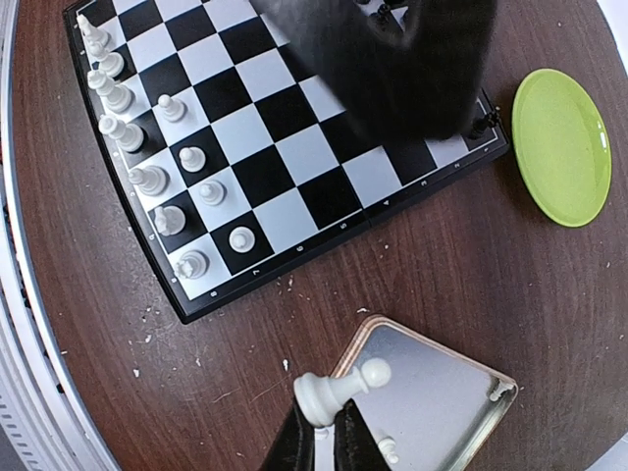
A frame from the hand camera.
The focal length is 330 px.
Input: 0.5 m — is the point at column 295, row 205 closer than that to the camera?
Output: Yes.
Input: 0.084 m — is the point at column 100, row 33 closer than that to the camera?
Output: No.
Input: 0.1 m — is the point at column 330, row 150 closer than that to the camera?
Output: No.
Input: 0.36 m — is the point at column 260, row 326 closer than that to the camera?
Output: Yes.
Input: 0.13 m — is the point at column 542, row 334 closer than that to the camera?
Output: No.
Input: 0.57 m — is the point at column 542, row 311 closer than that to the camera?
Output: Yes.
